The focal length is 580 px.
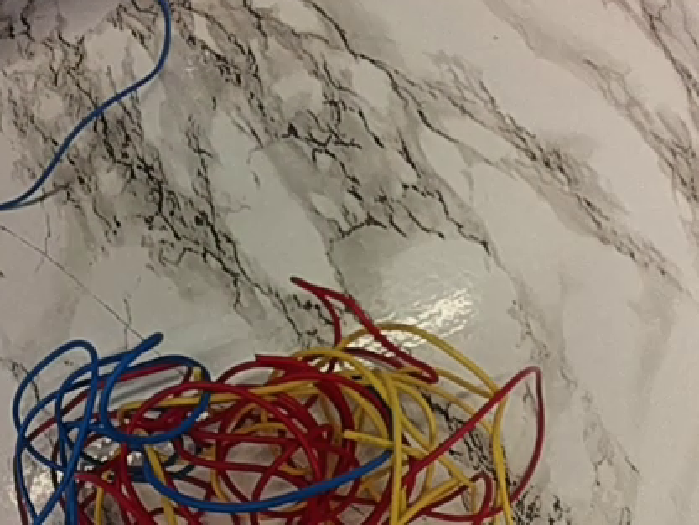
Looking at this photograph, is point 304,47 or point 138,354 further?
point 304,47

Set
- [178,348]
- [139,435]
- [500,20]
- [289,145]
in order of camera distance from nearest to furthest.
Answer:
[139,435]
[178,348]
[289,145]
[500,20]

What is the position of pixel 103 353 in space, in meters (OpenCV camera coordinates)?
(-0.077, 0.028, 0.167)

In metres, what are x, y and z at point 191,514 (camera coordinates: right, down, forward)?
(-0.046, 0.075, 0.156)

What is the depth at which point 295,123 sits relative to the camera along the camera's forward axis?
19.6 cm

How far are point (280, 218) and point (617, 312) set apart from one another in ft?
0.407

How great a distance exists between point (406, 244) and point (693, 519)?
15.2 centimetres

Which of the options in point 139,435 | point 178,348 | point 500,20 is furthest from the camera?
point 500,20

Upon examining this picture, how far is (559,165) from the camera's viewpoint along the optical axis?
8.14 inches

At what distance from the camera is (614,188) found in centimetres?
20.8

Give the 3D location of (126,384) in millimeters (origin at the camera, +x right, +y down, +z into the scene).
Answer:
(-68, 37, 165)

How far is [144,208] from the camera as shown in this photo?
181 millimetres

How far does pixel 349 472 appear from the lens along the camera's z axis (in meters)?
0.140

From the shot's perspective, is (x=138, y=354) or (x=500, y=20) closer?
(x=138, y=354)

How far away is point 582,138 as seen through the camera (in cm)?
21.2

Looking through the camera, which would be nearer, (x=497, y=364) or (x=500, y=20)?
(x=497, y=364)

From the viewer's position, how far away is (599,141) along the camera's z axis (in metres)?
0.213

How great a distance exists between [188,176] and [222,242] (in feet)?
0.085

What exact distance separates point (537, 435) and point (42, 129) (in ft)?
0.660

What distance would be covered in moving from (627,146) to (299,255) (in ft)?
0.461

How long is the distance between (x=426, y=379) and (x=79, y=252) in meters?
0.119

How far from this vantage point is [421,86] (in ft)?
0.680

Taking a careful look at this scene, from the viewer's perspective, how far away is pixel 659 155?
216mm
